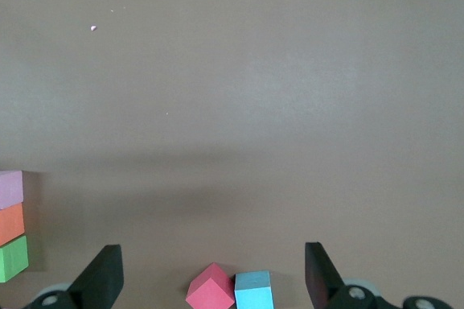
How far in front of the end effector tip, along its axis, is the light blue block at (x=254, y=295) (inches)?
12.9
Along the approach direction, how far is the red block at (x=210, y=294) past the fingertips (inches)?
12.9
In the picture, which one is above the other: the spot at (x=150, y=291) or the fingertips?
the fingertips
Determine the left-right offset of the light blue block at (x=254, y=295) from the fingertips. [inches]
right by 1.8
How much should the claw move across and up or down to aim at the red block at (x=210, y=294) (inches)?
left by 1.1, down by 9.7
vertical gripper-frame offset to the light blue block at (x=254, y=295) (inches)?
down by 9.9
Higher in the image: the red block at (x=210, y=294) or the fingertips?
the fingertips
